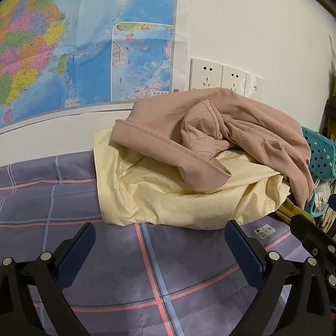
Between the crumpled dusty-pink garment @ (241, 129) and the surface at (213, 224), the one that comes first in depth is the surface at (213, 224).
The surface at (174, 268) has a depth from the camera of 18cm.
From the look of it, the wall map @ (42, 65) is 21cm from the camera.
The depth at the purple checked sheet @ (30, 207) is 23cm.
From the viewpoint, the pale yellow garment @ (159, 191) is farther than the surface at (151, 252) by approximately 4cm.
The purple checked sheet @ (30, 207) and the surface at (217, 180) are 35cm apart.
The image puts the surface at (217, 180) at a depth of 21cm.
The estimated depth of the surface at (212, 184) from the camera is 21cm.
